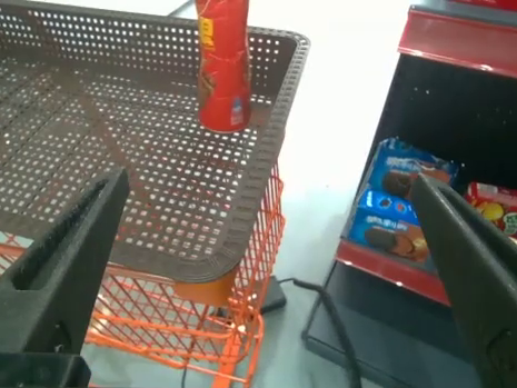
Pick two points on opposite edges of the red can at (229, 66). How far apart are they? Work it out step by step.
True size ≈ 4.9 cm
Endpoints: (200, 66), (248, 66)
Apparent size = 248 - 200 = 48 px
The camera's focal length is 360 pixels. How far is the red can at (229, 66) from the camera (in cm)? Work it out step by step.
Depth = focal length × true size / apparent size = 360 × 4.9 / 48 = 36.8 cm
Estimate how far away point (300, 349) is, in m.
1.051
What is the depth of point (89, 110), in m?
0.463
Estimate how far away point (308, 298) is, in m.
1.144
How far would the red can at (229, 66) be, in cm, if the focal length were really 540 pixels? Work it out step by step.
Depth = focal length × true size / apparent size = 540 × 4.9 / 48 = 55.1 cm
